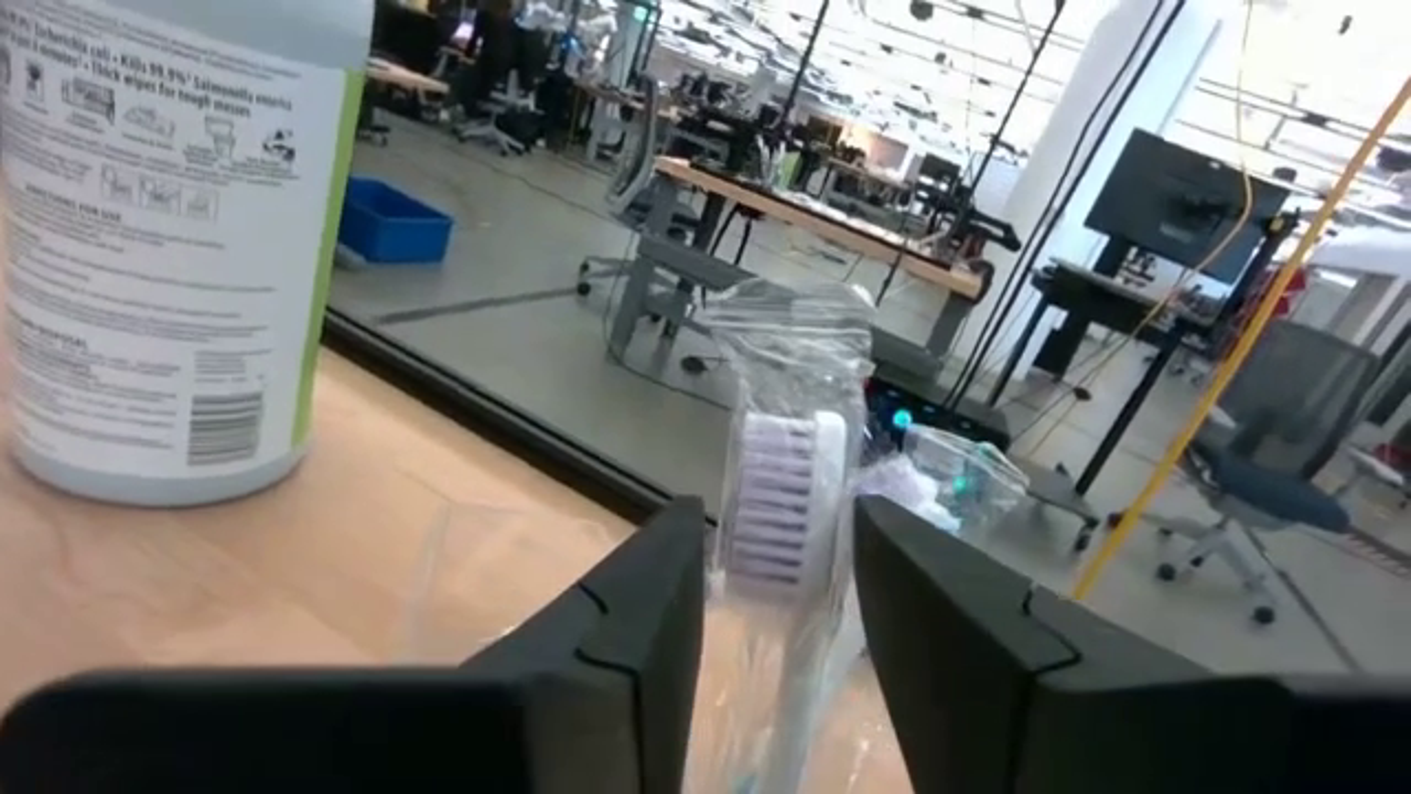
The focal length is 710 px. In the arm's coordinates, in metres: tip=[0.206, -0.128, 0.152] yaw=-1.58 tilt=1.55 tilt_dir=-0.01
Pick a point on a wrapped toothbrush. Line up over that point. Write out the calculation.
Wrapped toothbrush: pixel (785, 497)
Spot straight below the gripper: (773, 527)
Offset right in the image ≈ 0.001 m
Offset up in the image ≈ 0.004 m
Image right, in the arm's axes = (cos(yaw), sin(yaw)) = (cos(-1.58), sin(-1.58)) = (-0.009, -1.000)
Image up, in the arm's axes = (-sin(yaw), cos(yaw)) = (1.000, -0.009)
Move = offset right * image right + offset up * image up = 0.001 * (-0.009, -1.000) + 0.004 * (1.000, -0.009) = (0.004, -0.001) m
Target = tip + move = (0.206, -0.128) + (0.004, -0.001) = (0.210, -0.129) m
Distance to move = sqrt(0.004^2 + (-0.001)^2) = 0.004 m
Lined up already (within 0.02 m)? 0.004 < 0.02, so yes
